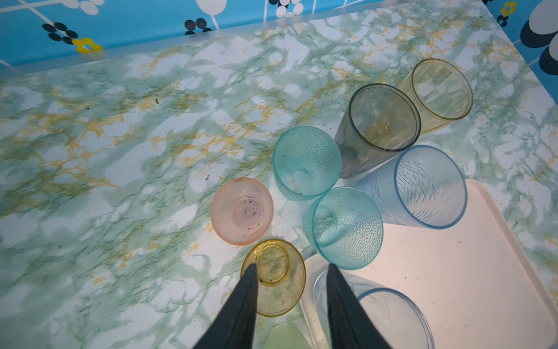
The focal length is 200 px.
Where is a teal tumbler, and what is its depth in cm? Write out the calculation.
Pixel: (307, 155)
Endpoints: (273, 168), (340, 156)
Size in pixels = sqrt((340 - 273)^2 + (168 - 156)^2) = 68 px
Physical size ≈ 7.8 cm
Depth = focal length * physical size / size in pixels = 200 * 7.8 / 68 = 22.9 cm
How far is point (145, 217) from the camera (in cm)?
28.7
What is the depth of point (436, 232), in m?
0.334
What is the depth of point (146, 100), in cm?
33.5
